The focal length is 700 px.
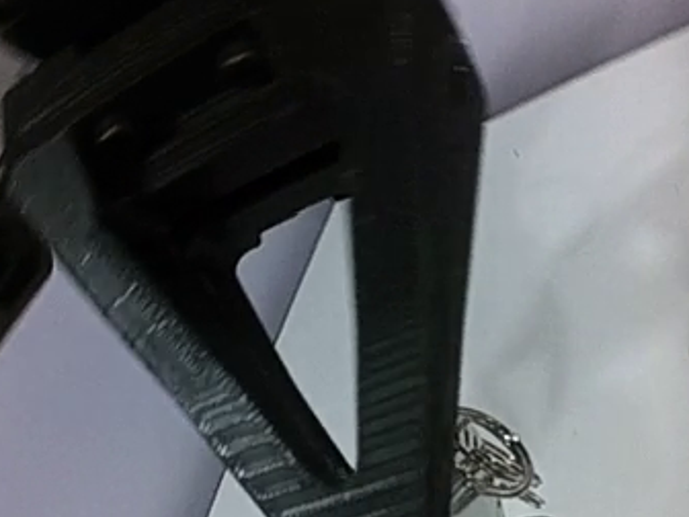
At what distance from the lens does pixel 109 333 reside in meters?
0.671

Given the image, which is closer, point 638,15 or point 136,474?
point 638,15

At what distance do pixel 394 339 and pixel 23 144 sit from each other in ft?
0.192

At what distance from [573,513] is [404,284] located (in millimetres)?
312

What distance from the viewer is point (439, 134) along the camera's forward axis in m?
0.082

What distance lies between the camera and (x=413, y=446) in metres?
0.080

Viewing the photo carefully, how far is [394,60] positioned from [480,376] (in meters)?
0.415

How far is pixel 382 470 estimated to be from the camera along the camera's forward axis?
0.081 meters

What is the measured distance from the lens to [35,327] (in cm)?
62.5

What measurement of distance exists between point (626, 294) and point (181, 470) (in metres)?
0.474

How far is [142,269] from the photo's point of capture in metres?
0.091

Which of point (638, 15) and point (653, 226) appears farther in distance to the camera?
point (638, 15)

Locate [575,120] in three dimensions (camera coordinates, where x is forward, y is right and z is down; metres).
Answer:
(0.570, 0.194, -0.120)

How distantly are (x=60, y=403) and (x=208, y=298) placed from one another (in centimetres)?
58.8

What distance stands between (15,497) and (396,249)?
2.013ft

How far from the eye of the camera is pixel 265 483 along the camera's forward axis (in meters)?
0.086

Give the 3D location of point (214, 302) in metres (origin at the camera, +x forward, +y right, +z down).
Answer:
(0.104, -0.019, 0.006)

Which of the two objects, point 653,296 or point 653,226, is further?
point 653,226

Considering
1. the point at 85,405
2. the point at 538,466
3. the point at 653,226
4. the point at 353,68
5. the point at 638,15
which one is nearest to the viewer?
the point at 353,68

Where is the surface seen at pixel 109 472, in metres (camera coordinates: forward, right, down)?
(0.630, -0.228, 0.201)

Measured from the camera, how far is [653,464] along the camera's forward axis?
32.0 cm

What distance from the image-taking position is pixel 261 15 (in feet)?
0.264

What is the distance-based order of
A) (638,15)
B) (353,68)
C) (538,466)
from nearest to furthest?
(353,68) → (538,466) → (638,15)
